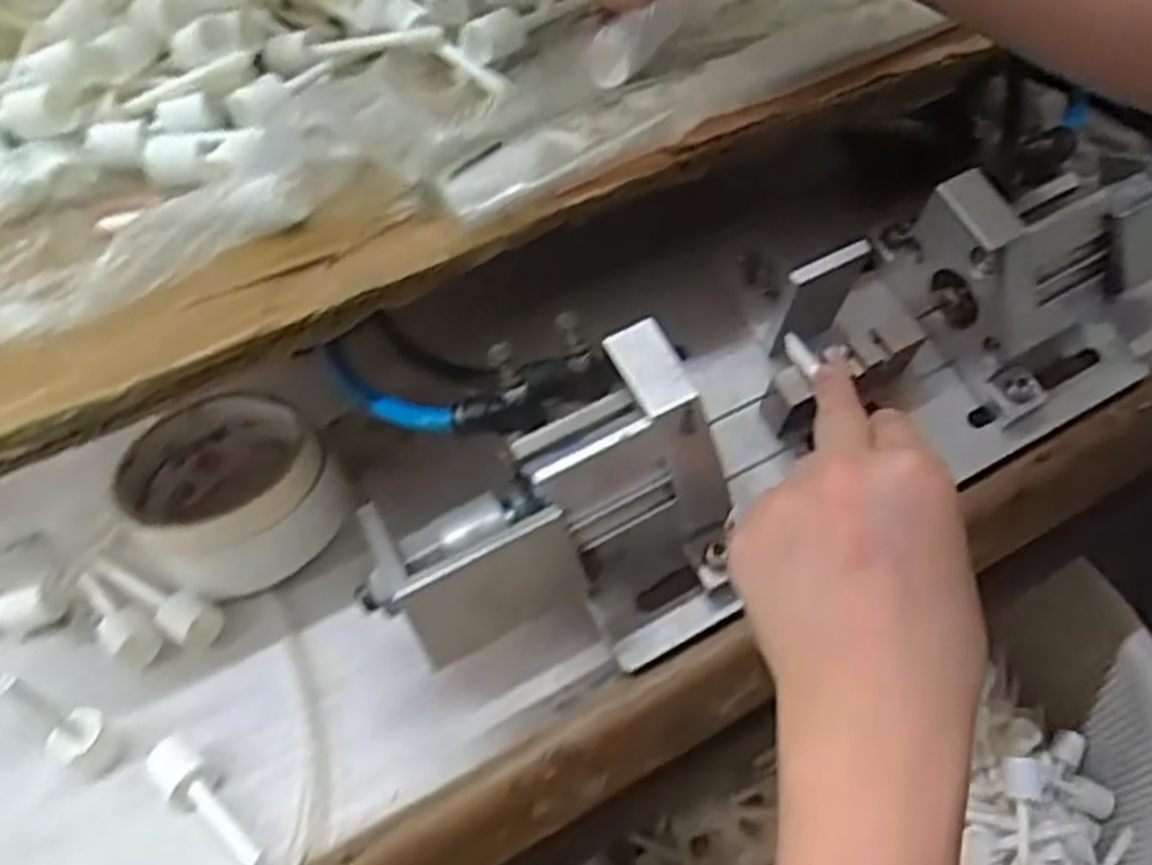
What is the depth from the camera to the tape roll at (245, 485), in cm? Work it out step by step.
Edge pixels: (140, 550), (313, 427)
Real size across the line of sight ≈ 9.6 cm
Size in pixels = √((313 - 140)² + (550 - 427)²) = 212 px
Focal length ≈ 930 px
Distance = focal length · real size / size in pixels = 930 · 9.6 / 212 = 42.1 cm
